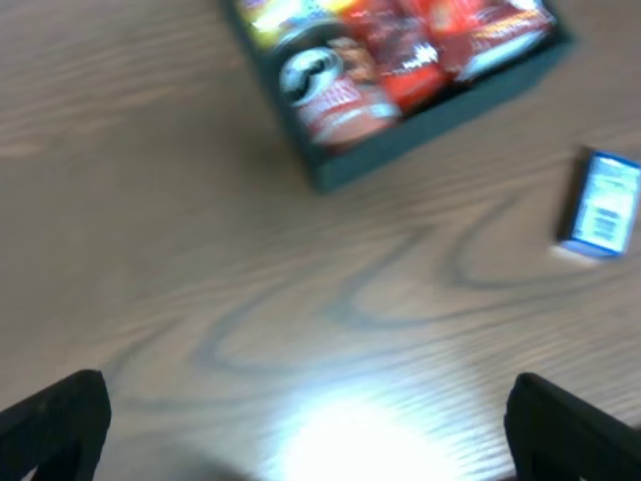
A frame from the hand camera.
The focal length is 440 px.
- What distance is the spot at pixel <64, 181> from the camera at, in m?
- Around 0.36 m.
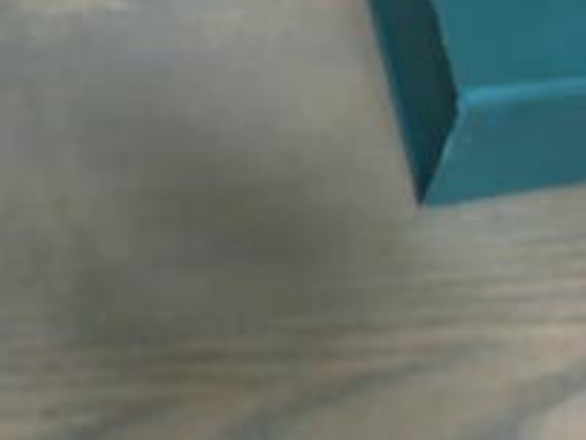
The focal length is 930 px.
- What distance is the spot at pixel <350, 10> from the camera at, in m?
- Around 0.43 m.
